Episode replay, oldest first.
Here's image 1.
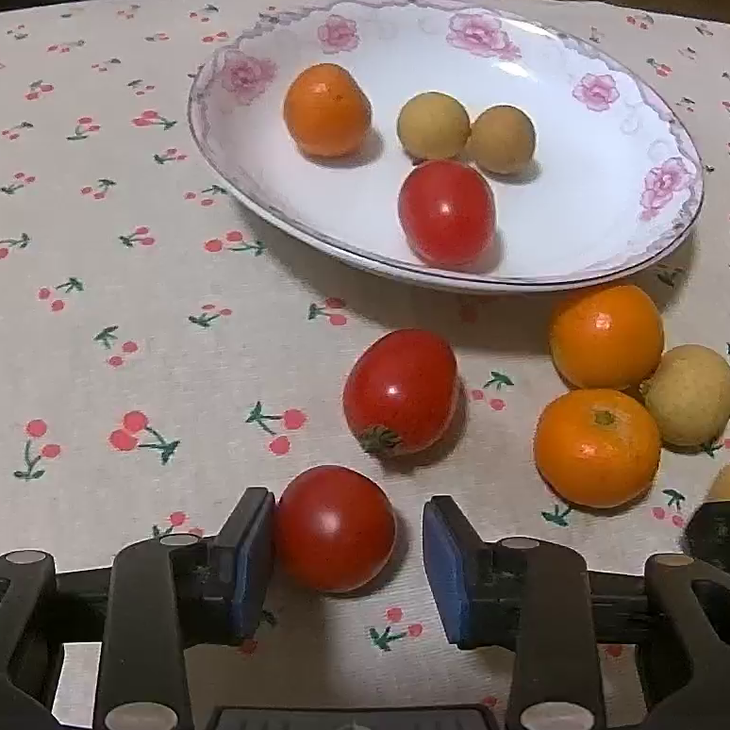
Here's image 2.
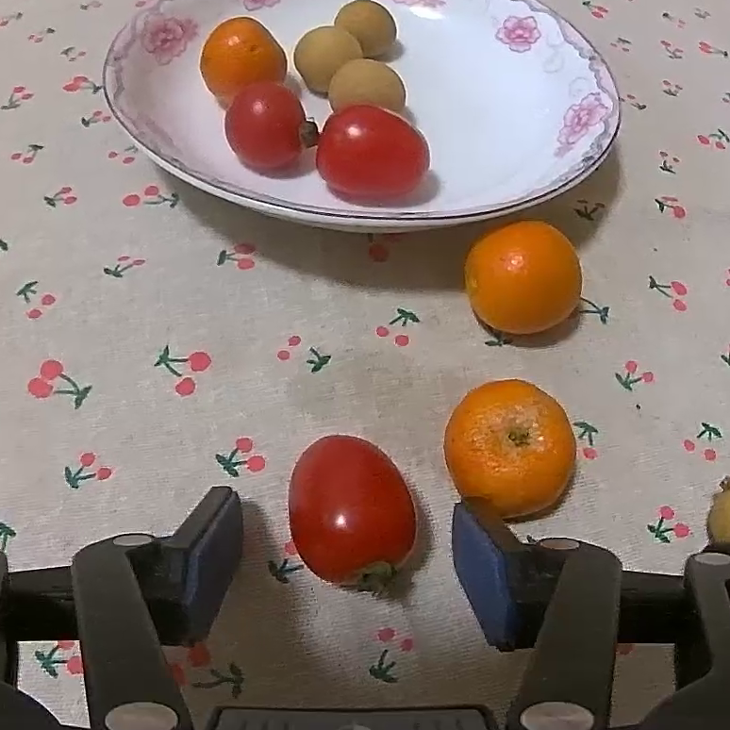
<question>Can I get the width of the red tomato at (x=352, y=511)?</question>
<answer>1.1 inches.</answer>
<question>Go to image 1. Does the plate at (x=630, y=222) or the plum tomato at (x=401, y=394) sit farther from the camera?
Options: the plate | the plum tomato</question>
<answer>the plate</answer>
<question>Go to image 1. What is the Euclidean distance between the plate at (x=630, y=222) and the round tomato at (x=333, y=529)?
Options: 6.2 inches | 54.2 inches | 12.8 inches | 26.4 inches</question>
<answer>6.2 inches</answer>
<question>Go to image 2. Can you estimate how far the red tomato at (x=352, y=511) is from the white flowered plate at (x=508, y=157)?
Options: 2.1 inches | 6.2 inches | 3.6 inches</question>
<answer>6.2 inches</answer>
